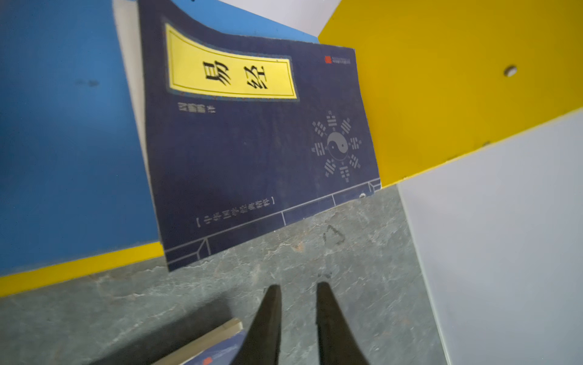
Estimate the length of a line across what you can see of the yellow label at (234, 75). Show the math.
Real size ~ 8.9 cm
Edge pixels: (167, 55), (295, 93)
Size in pixels = sqrt((295 - 167)**2 + (93 - 55)**2) = 134 px
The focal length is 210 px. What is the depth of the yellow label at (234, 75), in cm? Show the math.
Depth = focal length * real size / size in pixels = 210 * 8.9 / 134 = 13.9 cm
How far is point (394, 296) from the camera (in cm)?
38.8
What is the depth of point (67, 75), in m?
0.118
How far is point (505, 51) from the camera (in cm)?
12.9
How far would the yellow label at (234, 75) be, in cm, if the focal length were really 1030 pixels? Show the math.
Depth = focal length * real size / size in pixels = 1030 * 8.9 / 134 = 68.4 cm
